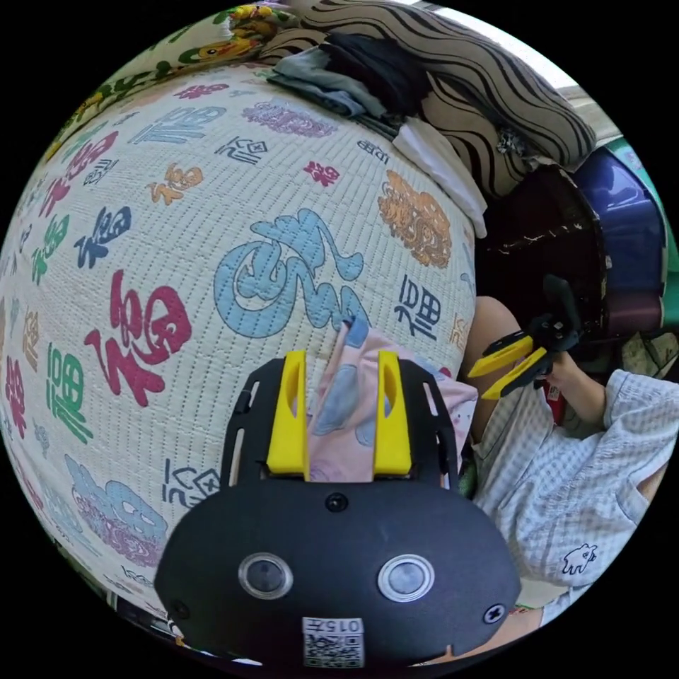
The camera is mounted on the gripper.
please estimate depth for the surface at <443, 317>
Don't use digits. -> Twenty-seven centimetres.
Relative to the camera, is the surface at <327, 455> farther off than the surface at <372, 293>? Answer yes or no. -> No.
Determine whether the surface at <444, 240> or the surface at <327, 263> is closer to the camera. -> The surface at <327, 263>.
